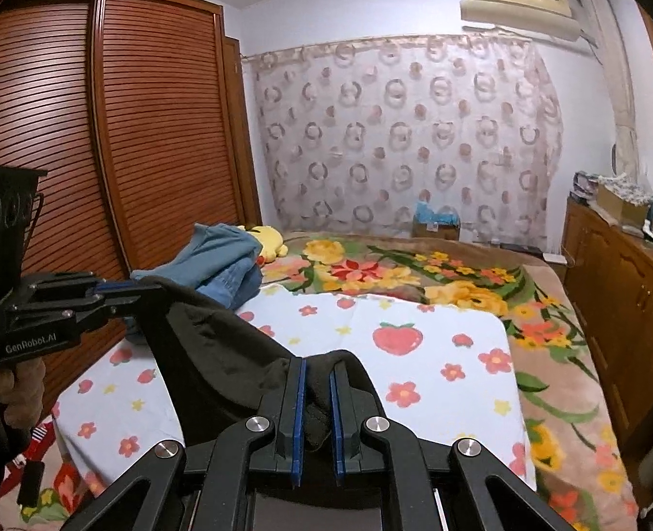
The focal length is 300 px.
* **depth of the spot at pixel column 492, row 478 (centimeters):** 5.4
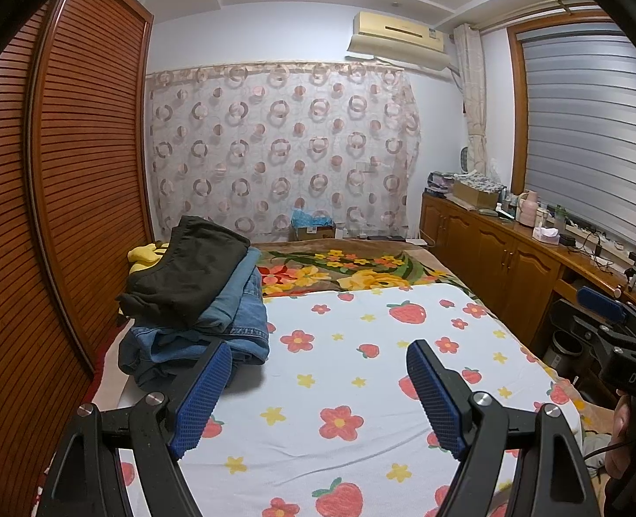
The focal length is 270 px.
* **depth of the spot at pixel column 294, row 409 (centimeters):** 28.4
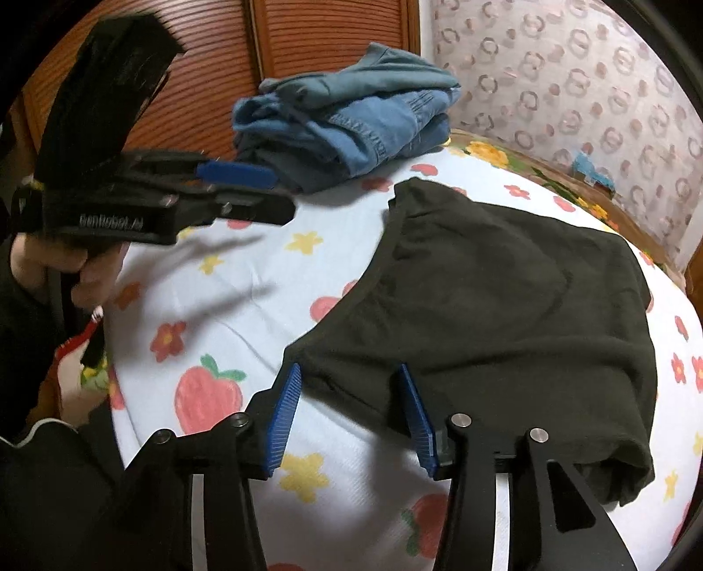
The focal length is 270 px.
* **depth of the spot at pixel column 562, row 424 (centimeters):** 10.6
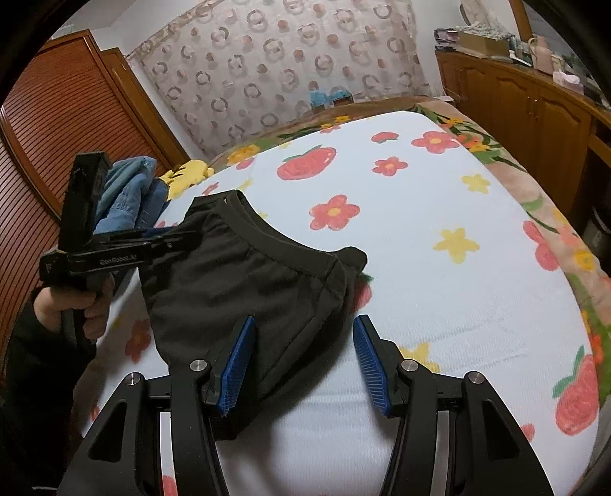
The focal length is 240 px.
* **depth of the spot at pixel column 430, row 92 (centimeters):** 134.9
